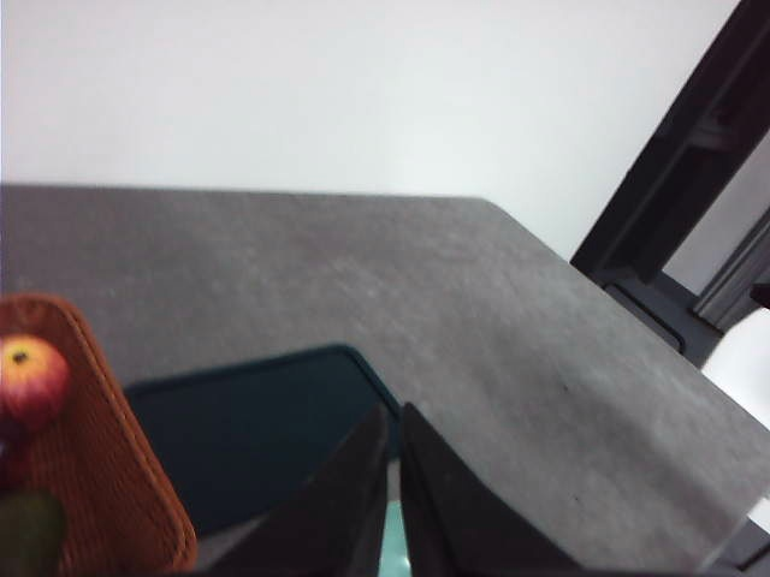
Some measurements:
What distance is the brown wicker basket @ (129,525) from the robot's fingertips? Answer in a sentence.
Answer:
The brown wicker basket is located 348mm from the end effector's fingertips.
From the wrist camera view, how far is the red-orange apple-like fruit @ (33,369) from the fingertips? Answer in a sentence.
Answer:
The Euclidean distance from the gripper fingertips to the red-orange apple-like fruit @ (33,369) is 383mm.
